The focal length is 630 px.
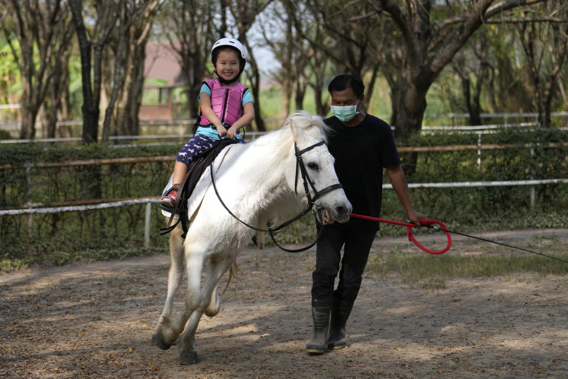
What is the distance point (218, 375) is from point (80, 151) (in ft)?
21.0

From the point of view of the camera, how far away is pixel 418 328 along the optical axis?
5656 mm

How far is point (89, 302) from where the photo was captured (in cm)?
711

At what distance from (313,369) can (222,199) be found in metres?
1.43

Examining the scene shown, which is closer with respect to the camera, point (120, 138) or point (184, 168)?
point (184, 168)

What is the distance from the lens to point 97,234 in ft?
34.2

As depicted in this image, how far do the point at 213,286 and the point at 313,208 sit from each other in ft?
3.86

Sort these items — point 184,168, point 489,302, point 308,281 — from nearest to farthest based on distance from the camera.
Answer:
1. point 184,168
2. point 489,302
3. point 308,281

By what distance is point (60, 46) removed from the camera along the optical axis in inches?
920

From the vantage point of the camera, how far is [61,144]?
24797 mm

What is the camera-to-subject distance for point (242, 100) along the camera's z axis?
5363mm

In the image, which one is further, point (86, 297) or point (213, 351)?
point (86, 297)

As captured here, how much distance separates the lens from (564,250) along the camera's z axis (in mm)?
8891

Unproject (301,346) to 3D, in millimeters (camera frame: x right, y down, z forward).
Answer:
(145, 1303, 5262)

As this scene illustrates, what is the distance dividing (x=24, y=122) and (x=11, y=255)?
16.4 metres

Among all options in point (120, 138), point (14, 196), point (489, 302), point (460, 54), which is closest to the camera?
point (489, 302)

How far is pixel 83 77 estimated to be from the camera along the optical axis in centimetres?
1353

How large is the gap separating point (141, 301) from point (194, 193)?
2535 mm

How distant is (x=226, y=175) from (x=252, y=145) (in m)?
0.30

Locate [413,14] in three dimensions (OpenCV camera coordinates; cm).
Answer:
(286, -386, 1399)

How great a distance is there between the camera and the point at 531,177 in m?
11.6

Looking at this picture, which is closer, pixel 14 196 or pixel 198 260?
pixel 198 260

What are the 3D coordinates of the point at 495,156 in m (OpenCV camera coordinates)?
(3.87, -0.60, 11.60)
